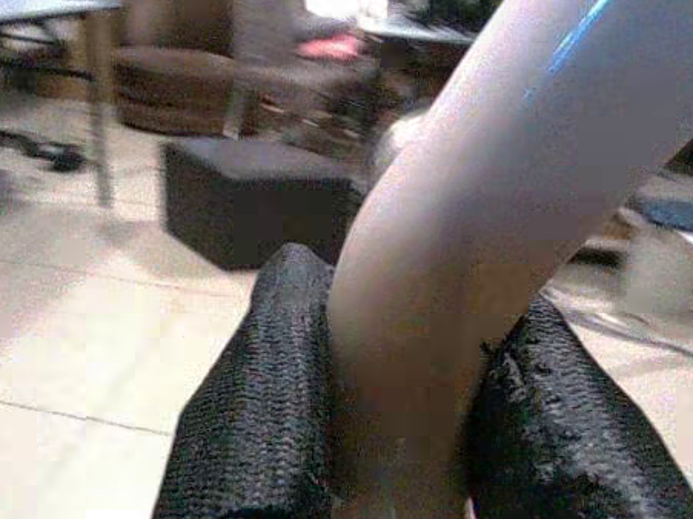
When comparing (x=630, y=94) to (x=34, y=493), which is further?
(x=34, y=493)

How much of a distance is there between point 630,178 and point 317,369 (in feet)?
0.128

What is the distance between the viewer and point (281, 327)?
0.069 meters

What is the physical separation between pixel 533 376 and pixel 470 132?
0.088 ft

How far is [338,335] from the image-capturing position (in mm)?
72

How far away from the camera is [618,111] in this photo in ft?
0.200

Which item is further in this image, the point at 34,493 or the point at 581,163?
the point at 34,493

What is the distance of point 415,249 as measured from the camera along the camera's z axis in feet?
0.213

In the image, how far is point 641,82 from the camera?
6.0 cm

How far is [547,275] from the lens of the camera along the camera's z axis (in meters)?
0.068

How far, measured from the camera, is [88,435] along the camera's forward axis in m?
1.042

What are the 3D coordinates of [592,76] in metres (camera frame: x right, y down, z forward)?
(0.024, -0.018, 0.060)

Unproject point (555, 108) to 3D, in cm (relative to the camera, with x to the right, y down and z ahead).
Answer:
(2.1, -1.5, 6.1)

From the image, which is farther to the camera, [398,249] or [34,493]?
[34,493]

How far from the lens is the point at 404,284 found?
0.066m

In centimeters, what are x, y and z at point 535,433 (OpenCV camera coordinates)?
(1.9, 1.7, 6.2)

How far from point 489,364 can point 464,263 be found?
13mm

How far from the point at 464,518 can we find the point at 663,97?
0.055 meters

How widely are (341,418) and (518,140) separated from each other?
38mm

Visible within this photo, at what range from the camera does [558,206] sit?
6.4 cm

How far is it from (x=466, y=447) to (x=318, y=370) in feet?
0.070
